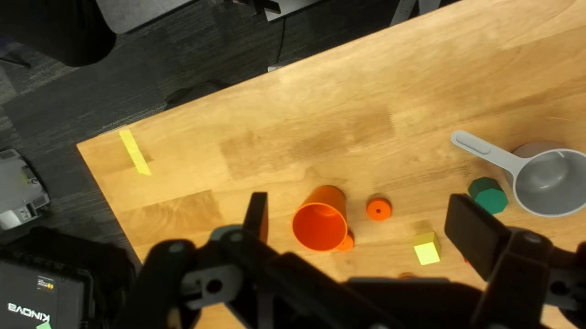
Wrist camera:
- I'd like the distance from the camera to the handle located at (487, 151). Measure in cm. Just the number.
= 40
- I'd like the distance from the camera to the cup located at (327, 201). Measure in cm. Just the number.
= 45
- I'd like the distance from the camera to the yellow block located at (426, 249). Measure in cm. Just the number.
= 49
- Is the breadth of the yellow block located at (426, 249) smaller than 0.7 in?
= No.
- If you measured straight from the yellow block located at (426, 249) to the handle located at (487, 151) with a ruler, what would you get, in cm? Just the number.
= 17
